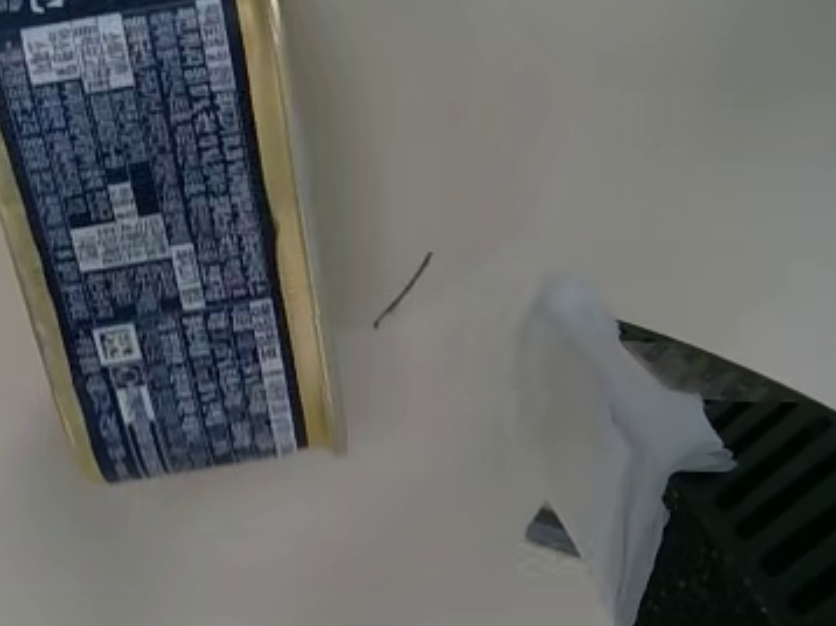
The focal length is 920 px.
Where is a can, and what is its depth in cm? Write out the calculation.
Location: (124, 78)
Edge pixels: (3, 225), (303, 181)
Size in pixels = √((303 − 3)² + (225 − 181)²) = 303 px
Physical size ≈ 5.0 cm
Depth = focal length × physical size ÷ size in pixels = 920 × 5.0 ÷ 303 = 15.2 cm
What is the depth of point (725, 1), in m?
0.202
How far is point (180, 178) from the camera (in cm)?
14.8
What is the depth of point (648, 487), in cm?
8.8
